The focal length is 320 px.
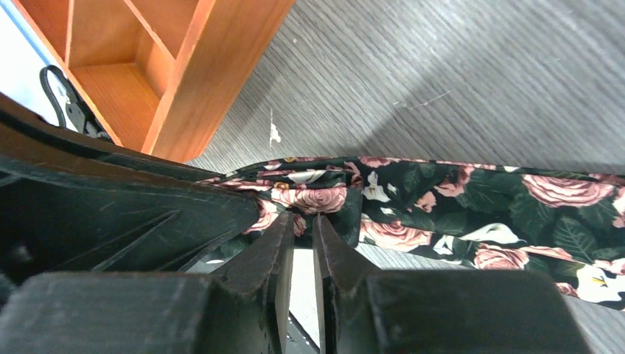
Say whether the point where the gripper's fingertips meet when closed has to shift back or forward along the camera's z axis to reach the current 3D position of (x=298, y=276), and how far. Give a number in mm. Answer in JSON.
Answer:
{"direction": "forward", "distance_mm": 73}

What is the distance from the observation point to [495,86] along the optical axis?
119 millimetres

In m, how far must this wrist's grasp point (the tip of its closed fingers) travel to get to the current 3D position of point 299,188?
0.019

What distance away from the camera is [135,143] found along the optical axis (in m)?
0.204

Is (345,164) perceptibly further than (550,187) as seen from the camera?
Yes

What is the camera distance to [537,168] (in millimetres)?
120

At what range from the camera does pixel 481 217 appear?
12.6 centimetres

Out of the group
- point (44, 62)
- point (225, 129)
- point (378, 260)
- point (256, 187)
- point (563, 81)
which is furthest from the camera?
point (44, 62)

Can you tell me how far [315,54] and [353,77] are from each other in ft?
0.077

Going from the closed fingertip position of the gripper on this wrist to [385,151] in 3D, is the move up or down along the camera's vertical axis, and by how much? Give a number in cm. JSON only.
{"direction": "up", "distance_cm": 3.2}

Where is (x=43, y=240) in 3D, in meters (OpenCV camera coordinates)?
(-0.083, 0.019, 0.099)

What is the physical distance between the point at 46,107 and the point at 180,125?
299 millimetres

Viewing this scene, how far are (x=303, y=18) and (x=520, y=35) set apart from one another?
0.092 metres

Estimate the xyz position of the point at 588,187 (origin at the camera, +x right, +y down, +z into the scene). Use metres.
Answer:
(0.094, 0.002, 0.106)

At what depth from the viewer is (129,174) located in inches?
4.26

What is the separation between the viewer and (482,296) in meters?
0.032

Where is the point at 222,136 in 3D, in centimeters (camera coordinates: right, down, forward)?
(-5.8, -3.0, 21.5)

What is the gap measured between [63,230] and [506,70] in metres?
0.162

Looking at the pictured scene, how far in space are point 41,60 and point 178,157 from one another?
0.821 feet

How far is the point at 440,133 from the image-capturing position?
13.6 centimetres

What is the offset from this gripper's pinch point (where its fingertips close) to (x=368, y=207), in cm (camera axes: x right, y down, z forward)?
(3.2, -0.5, 0.4)

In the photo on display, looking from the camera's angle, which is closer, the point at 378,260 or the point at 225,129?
the point at 378,260

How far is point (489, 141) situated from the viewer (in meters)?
0.127

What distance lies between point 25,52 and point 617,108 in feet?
1.608

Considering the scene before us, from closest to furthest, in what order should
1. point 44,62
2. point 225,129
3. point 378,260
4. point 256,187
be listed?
point 256,187 < point 378,260 < point 225,129 < point 44,62

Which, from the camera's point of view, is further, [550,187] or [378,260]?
[378,260]

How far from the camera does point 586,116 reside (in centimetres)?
10.7
